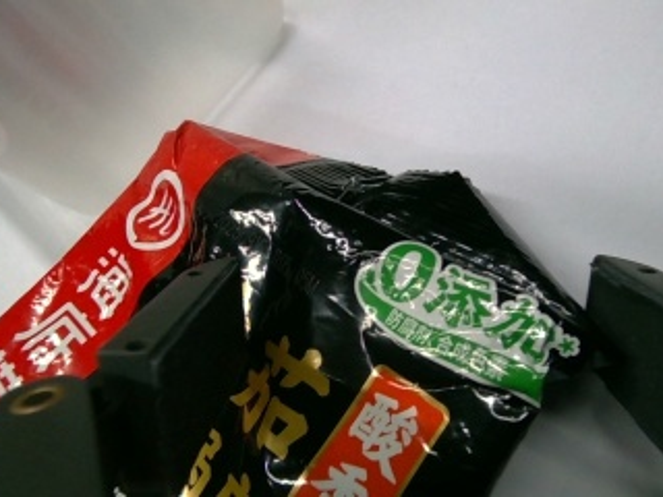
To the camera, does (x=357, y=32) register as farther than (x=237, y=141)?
Yes

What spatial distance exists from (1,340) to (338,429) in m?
0.11

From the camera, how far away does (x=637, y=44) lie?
0.433 ft

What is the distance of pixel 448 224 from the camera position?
0.10 meters

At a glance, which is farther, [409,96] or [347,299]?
[409,96]

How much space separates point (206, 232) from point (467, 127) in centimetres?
8.9

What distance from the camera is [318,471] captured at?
0.08 meters

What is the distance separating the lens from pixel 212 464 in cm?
9.0

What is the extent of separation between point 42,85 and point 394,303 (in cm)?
13.4

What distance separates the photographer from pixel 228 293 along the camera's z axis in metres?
0.08

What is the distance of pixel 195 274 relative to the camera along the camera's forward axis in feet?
0.28

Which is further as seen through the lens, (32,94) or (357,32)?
(357,32)

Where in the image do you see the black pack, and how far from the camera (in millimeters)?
(392, 342), 83 millimeters

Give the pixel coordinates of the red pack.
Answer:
[61,311]

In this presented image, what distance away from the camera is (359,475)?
0.08 m

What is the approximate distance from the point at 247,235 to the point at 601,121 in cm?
10.6

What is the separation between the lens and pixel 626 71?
0.424 ft

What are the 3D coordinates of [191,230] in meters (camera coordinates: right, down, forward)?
(-0.037, -0.005, 0.123)

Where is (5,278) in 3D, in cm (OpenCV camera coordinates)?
(-14.9, 1.4, 22.1)
